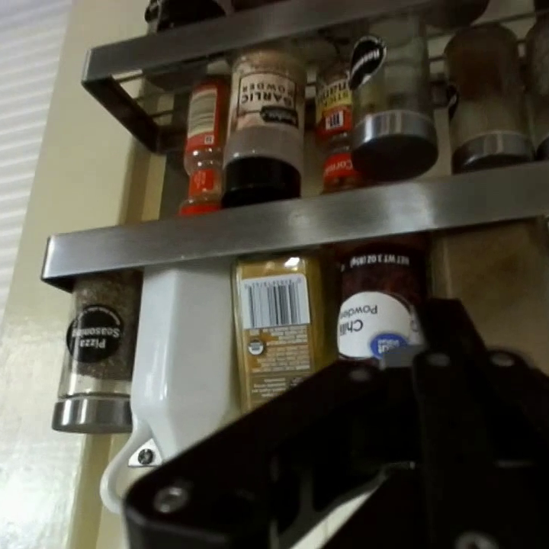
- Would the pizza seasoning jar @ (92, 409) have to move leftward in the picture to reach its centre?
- No.
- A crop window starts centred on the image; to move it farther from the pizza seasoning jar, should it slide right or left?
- Right.
